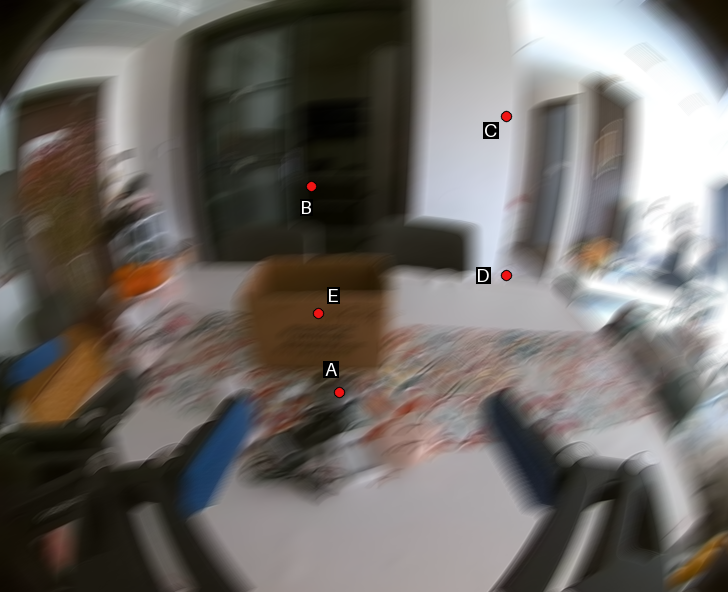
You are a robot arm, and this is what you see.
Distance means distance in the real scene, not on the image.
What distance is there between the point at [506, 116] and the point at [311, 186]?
206.1 centimetres
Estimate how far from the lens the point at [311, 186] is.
268.2 centimetres
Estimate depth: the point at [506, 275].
198.8 centimetres
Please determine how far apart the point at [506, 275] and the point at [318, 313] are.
197.0 centimetres
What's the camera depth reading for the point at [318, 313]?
41.7 centimetres
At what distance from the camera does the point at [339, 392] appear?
40.9 centimetres
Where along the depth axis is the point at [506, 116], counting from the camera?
116.6 centimetres
